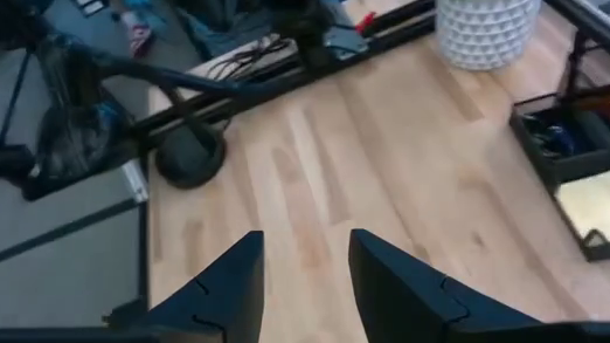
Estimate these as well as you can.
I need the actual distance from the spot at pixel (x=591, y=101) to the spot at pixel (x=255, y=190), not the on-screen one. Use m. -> 0.451 m
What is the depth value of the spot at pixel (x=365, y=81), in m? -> 0.652 m
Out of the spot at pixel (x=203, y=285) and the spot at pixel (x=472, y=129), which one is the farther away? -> The spot at pixel (x=472, y=129)
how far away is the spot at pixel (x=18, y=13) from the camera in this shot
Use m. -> 0.446 m
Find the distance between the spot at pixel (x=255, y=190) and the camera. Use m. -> 0.590 m
